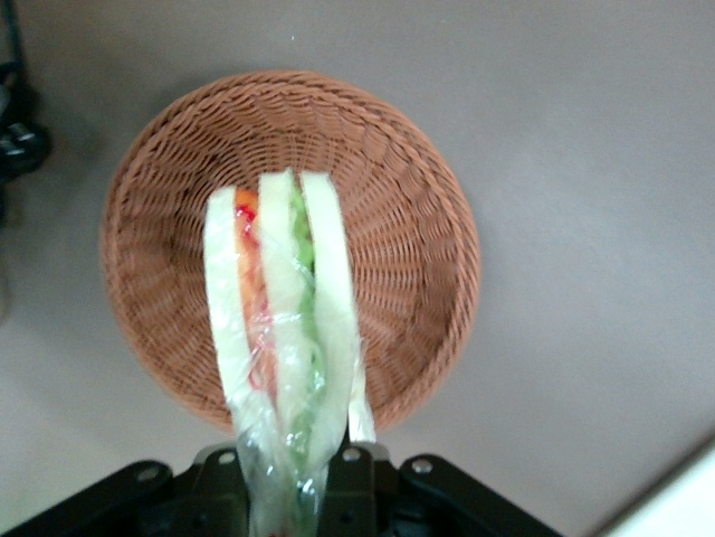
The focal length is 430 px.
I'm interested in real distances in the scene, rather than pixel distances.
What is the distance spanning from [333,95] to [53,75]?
0.828 ft

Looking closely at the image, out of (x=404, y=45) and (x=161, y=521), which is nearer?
(x=161, y=521)

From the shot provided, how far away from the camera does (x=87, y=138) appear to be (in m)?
0.370

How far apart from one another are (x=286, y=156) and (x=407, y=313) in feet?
0.531

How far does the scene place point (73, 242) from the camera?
1.302 ft

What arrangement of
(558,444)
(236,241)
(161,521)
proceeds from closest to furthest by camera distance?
1. (161,521)
2. (236,241)
3. (558,444)

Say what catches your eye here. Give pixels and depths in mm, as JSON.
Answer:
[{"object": "sandwich", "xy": [286, 324], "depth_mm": 121}]

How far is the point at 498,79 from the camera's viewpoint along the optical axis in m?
0.328

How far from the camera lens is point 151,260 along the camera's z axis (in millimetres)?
362

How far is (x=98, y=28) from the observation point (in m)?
0.346

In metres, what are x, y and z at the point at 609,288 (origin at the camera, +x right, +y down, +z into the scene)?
(0.208, 0.012, 0.361)

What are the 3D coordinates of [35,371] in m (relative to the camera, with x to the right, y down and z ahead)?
(-0.332, 0.099, 0.439)

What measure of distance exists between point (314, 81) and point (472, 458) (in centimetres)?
35.9

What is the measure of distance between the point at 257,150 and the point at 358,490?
0.973 feet

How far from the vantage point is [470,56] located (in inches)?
12.82

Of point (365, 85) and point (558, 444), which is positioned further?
point (558, 444)

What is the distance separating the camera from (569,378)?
15.18 inches

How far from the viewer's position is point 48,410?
0.450 metres
